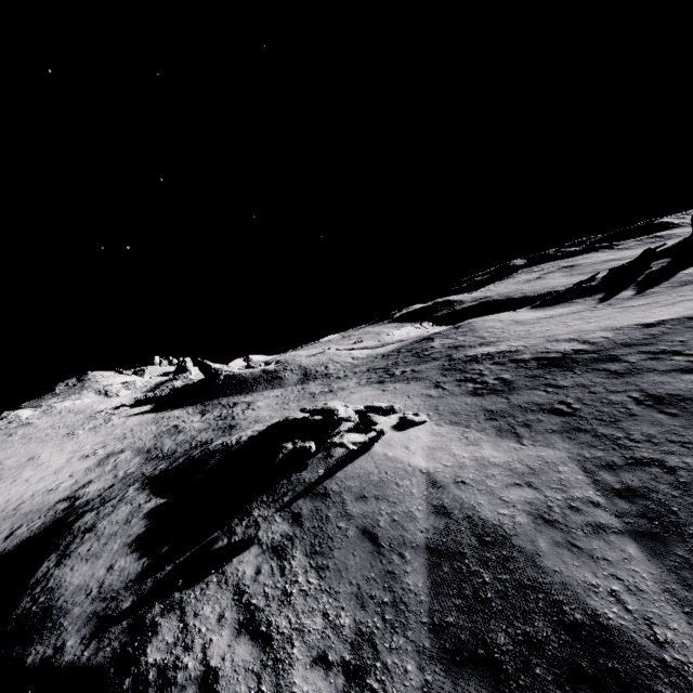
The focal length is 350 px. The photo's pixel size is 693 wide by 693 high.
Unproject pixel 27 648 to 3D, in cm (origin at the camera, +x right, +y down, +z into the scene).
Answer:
(-733, 693, 796)

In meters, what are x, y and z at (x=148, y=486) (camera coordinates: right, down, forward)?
(-9.70, 6.88, 17.00)

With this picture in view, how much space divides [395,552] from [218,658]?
4054 millimetres

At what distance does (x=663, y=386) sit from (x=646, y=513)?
6.04 meters

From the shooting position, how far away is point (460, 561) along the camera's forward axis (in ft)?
24.2

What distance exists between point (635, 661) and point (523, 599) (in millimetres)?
1597

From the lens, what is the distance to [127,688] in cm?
627

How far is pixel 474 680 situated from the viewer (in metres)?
5.47

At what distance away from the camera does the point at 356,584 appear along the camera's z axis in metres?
7.65

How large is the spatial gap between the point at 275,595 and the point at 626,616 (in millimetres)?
6544

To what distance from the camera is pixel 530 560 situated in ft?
22.4

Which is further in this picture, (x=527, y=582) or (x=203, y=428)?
(x=203, y=428)

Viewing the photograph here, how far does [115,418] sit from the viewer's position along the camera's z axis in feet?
135

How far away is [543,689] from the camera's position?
16.6ft

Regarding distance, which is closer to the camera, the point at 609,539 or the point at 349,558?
the point at 609,539

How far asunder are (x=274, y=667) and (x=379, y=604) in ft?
7.24

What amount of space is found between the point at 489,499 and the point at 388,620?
3.68m

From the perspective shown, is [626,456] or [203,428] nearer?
[626,456]

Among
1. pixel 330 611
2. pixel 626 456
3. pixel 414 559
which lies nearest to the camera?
pixel 330 611

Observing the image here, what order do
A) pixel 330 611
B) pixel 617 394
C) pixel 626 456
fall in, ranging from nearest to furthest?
1. pixel 330 611
2. pixel 626 456
3. pixel 617 394

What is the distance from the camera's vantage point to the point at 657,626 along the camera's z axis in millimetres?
5242

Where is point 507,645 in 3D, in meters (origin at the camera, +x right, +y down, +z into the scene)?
(2.65, 4.94, 5.72)

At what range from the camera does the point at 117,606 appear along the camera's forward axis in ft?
27.4
